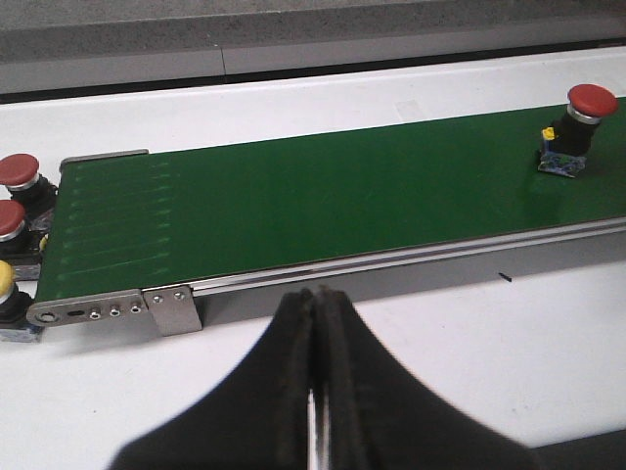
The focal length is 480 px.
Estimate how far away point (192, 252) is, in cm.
37.6
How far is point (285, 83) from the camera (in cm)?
64.1
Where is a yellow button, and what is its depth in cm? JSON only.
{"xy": [6, 284], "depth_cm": 35.4}
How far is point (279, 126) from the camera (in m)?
0.583
